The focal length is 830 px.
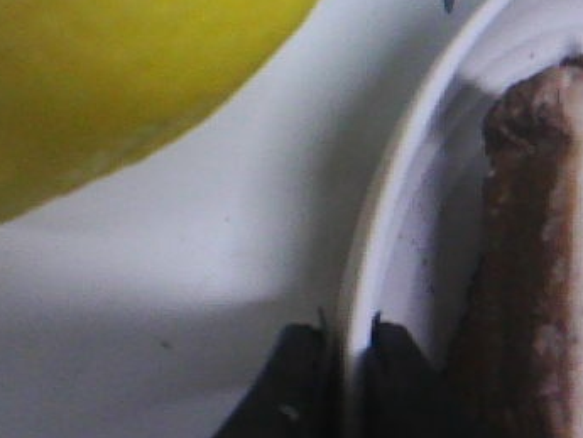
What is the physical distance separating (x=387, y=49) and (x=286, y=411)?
10.0 cm

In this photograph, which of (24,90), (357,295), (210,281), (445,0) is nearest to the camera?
(24,90)

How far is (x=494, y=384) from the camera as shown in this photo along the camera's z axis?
13.4 centimetres

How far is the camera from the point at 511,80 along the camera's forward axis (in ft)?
0.574

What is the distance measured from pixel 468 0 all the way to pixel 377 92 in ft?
0.137

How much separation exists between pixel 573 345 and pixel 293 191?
5.8 centimetres

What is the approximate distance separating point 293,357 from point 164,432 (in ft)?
0.100

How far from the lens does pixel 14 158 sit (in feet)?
0.271

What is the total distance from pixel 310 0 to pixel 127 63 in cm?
2.7

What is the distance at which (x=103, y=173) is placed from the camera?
102 mm

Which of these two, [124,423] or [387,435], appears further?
[124,423]

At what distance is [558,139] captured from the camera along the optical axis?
12.5 centimetres

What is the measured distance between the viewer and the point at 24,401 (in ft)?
0.390

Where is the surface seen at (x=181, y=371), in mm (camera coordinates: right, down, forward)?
(-17, 24, 133)

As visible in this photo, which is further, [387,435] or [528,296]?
[528,296]

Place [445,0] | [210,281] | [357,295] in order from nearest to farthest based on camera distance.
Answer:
[357,295] < [210,281] < [445,0]

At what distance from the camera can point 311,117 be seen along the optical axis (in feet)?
0.521

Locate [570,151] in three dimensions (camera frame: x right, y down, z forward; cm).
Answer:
(4.2, -1.0, 12.4)

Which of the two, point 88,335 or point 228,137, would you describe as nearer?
point 88,335

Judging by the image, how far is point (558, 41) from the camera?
18.0 cm

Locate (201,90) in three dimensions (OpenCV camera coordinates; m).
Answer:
(-0.010, -0.014, 0.090)

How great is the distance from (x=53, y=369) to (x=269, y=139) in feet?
0.182

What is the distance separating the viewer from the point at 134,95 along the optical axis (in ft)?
0.274
